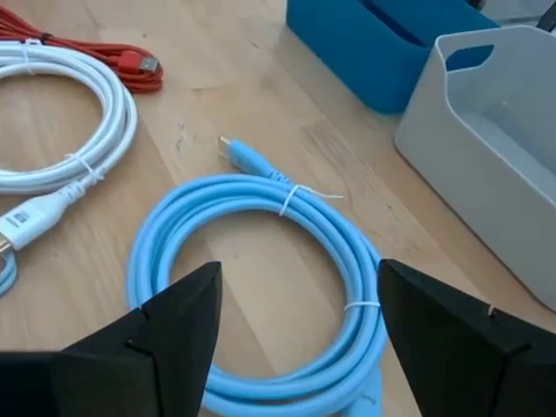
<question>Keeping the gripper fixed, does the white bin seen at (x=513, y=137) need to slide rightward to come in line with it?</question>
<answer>no</answer>
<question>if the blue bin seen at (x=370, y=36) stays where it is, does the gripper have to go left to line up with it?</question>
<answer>no</answer>
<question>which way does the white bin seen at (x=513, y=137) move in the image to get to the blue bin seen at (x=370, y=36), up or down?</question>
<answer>up</answer>
